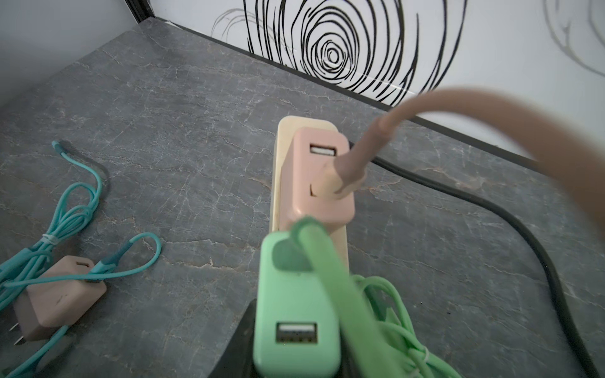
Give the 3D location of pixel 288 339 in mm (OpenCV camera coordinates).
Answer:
(-2, 42, 64)

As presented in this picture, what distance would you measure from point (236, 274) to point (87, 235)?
165 mm

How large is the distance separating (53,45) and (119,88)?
0.19 m

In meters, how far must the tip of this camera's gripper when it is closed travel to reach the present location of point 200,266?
0.14

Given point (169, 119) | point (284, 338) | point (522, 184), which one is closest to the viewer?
point (284, 338)

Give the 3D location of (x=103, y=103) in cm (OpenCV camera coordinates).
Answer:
(-28.1, -11.6, 31.0)

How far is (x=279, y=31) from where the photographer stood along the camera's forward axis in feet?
1.12

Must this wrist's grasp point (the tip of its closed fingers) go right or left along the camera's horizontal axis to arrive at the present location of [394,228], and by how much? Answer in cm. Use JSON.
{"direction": "right", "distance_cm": 10.0}

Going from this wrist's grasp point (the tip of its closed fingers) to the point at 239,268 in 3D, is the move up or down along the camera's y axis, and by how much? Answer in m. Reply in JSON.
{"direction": "down", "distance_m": 0.020}

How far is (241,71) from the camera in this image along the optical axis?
1.098 feet

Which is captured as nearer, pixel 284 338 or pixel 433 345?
pixel 284 338

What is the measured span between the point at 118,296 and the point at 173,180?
0.378 feet

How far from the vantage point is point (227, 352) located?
2.36 inches

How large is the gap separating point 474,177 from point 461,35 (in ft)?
0.48

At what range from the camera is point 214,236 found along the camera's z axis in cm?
21.5

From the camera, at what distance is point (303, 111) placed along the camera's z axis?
0.957 feet

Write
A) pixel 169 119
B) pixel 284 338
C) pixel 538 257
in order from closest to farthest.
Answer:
pixel 284 338
pixel 538 257
pixel 169 119

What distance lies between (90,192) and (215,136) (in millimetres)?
147

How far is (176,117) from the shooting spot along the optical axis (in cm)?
29.4

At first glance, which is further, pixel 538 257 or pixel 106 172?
pixel 106 172

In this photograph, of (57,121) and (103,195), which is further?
(57,121)

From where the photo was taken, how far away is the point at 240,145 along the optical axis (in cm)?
26.8

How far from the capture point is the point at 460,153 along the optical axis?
25.4 centimetres

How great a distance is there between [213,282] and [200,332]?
0.14m

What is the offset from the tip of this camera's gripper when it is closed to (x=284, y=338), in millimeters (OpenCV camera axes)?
(-4, -8, -31)

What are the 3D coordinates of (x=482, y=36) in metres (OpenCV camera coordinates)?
(0.198, -0.150, 0.224)

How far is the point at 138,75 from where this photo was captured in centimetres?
33.9
